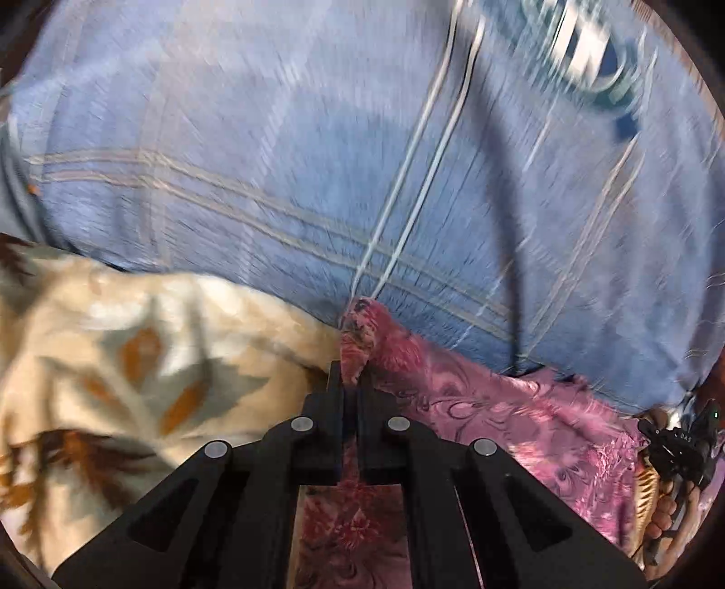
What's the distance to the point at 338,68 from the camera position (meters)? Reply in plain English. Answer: The point at 338,68 lies at roughly 0.092 meters from the camera.
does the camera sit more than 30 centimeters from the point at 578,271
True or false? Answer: False.
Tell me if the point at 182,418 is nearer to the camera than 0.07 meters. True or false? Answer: False.
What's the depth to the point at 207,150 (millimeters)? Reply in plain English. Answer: The point at 207,150 appears at a camera distance of 111 millimeters.
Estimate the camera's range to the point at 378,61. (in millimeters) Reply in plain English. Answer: Measured from the camera, the point at 378,61 is 90 millimeters away.
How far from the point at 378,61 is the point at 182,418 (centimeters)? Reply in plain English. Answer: As the crow flies, the point at 182,418 to the point at 378,61 is 19.3 centimeters.
